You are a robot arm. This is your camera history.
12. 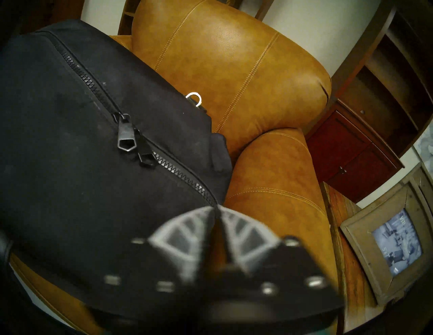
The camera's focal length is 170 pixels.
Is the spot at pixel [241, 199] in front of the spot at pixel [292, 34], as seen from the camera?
Yes.

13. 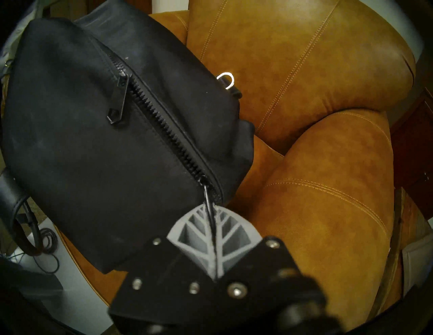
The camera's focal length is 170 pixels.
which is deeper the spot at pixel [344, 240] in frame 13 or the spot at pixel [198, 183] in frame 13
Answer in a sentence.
Of the spot at pixel [344, 240] in frame 13 and the spot at pixel [198, 183] in frame 13, the one sitting further away is the spot at pixel [344, 240] in frame 13.

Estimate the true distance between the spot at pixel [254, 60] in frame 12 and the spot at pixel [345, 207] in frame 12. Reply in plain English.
Straight-line distance, the spot at pixel [254, 60] in frame 12 to the spot at pixel [345, 207] in frame 12: 58.6 cm.

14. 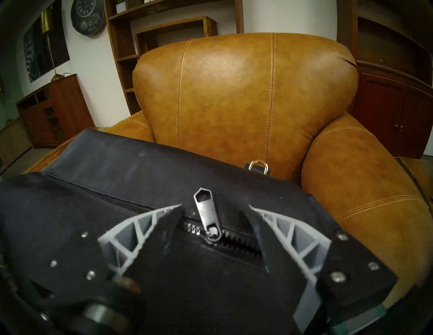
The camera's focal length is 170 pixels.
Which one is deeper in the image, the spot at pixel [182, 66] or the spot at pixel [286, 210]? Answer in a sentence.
Checking the spot at pixel [286, 210] against the spot at pixel [182, 66], the farther from the camera turns out to be the spot at pixel [182, 66].

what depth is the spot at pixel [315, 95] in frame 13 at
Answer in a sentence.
Looking through the camera, the spot at pixel [315, 95] in frame 13 is about 38.8 cm away.

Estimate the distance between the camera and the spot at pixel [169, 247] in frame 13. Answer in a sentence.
Measured from the camera, the spot at pixel [169, 247] in frame 13 is 7.2 cm away.

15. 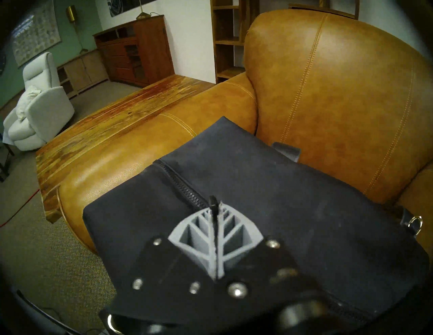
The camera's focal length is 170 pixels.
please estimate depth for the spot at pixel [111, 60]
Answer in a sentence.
Measured from the camera, the spot at pixel [111, 60] is 244.4 cm away.

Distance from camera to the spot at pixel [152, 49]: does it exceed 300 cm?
No.

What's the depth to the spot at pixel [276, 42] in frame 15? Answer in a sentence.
The camera depth at the spot at pixel [276, 42] in frame 15 is 45.3 cm.

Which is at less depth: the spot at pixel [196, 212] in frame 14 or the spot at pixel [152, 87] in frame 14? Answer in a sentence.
Between the spot at pixel [196, 212] in frame 14 and the spot at pixel [152, 87] in frame 14, the lens is nearest to the spot at pixel [196, 212] in frame 14.

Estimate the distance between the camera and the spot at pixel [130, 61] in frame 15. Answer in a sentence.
The camera sees the spot at pixel [130, 61] in frame 15 at a depth of 214.8 cm.

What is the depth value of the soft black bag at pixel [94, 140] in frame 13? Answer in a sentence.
The camera is separated from the soft black bag at pixel [94, 140] in frame 13 by 11.2 cm.

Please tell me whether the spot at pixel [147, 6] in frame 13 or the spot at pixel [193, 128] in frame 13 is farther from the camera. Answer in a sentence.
Between the spot at pixel [147, 6] in frame 13 and the spot at pixel [193, 128] in frame 13, the one lying at greater depth is the spot at pixel [147, 6] in frame 13.

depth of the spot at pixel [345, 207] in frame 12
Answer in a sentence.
The z-distance from the camera to the spot at pixel [345, 207] in frame 12 is 52.6 cm.

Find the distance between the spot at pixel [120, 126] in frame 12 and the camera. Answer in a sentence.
The camera sees the spot at pixel [120, 126] in frame 12 at a depth of 11.5 cm.

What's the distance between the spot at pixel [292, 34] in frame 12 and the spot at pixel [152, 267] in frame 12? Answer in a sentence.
In the real scene, the spot at pixel [292, 34] in frame 12 and the spot at pixel [152, 267] in frame 12 are separated by 166.9 cm, point to point.

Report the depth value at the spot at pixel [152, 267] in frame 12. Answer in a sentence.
The distance from the camera to the spot at pixel [152, 267] in frame 12 is 6.0 cm.

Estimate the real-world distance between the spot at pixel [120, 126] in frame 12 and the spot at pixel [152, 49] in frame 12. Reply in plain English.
Straight-line distance, the spot at pixel [120, 126] in frame 12 to the spot at pixel [152, 49] in frame 12: 54.1 cm.

